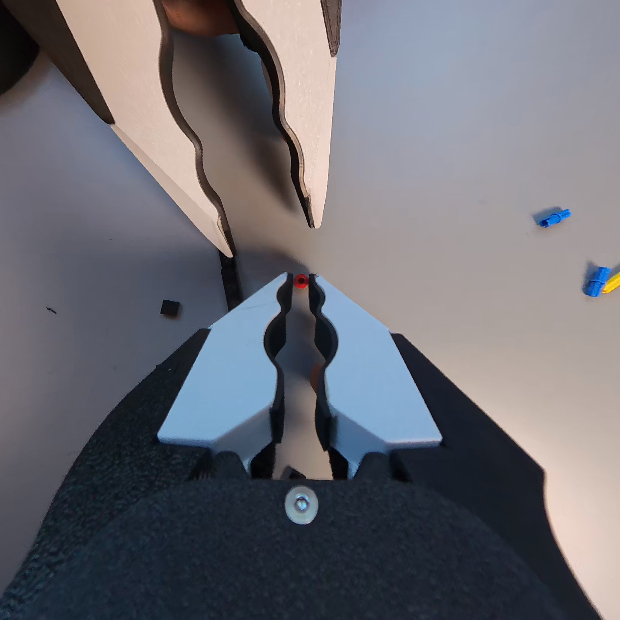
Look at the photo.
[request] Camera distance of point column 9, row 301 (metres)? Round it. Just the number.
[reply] 0.16
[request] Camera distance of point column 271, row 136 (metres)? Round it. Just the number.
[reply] 0.16
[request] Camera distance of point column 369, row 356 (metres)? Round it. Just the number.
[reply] 0.09
